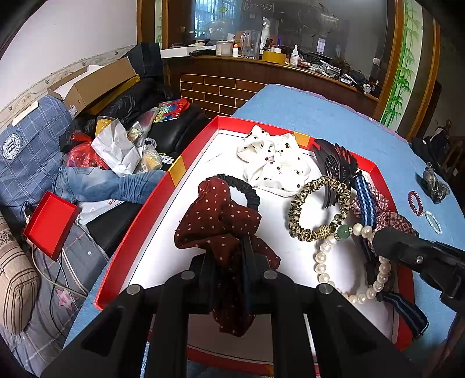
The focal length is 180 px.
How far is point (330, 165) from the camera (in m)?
0.190
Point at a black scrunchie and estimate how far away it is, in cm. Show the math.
Pixel: (250, 194)
Endpoints: (223, 174), (259, 205)
Size in pixels = √((259 - 223)² + (205 - 174)²) = 48 px
Real size ≈ 4.8 cm
Distance from the camera = focal length × real size / size in pixels = 180 × 4.8 / 48 = 18.0 cm
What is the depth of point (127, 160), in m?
0.597
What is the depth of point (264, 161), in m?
0.168
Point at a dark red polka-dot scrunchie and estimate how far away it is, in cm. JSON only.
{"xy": [214, 223], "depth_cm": 10.9}
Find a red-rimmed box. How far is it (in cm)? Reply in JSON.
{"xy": [128, 249], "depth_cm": 11.0}
